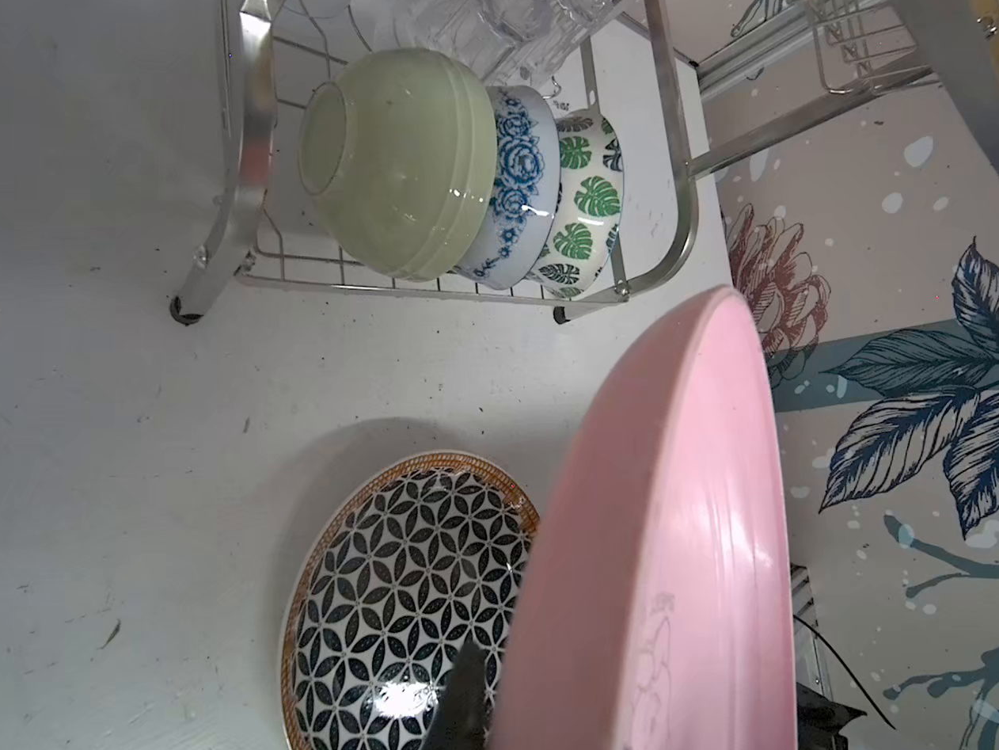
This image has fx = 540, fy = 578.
I need the image direction: is the plate at pixel (412, 571) up or down from the leaf-print bowl at pixel (592, 181) in this shot?
A: up
B: down

B

What horizontal direction, left or right, takes the leaf-print bowl at pixel (592, 181) to the pale green bowl at pixel (396, 135) in this picture?
A: right
B: left

B

What should the robot do to move the blue flowered bowl at pixel (497, 260) to where the leaf-print bowl at pixel (592, 181) is? Give the distances along the camera's left/right, up/down and forward/back.
A: left by 57 millimeters, down by 48 millimeters and forward by 18 millimeters
B: right by 57 millimeters, down by 48 millimeters and forward by 18 millimeters
C: left by 57 millimeters, up by 48 millimeters and forward by 18 millimeters
D: right by 57 millimeters, up by 48 millimeters and forward by 18 millimeters

D

In the photo, is the leaf-print bowl at pixel (592, 181) right or left of the plate at pixel (412, 571)?
A: left
B: right

B

